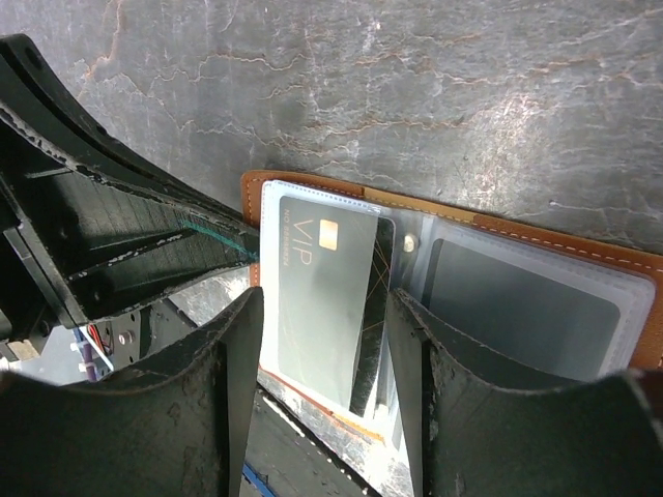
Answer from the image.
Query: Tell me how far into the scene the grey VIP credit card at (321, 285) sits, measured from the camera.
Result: 16.1cm.
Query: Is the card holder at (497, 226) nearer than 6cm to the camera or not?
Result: No.
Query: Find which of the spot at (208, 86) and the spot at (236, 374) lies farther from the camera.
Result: The spot at (208, 86).
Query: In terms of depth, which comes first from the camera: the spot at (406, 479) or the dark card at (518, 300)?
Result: The dark card at (518, 300).
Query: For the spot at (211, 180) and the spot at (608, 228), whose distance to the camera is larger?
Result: The spot at (211, 180).
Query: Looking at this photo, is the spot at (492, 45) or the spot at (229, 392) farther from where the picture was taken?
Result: The spot at (492, 45).
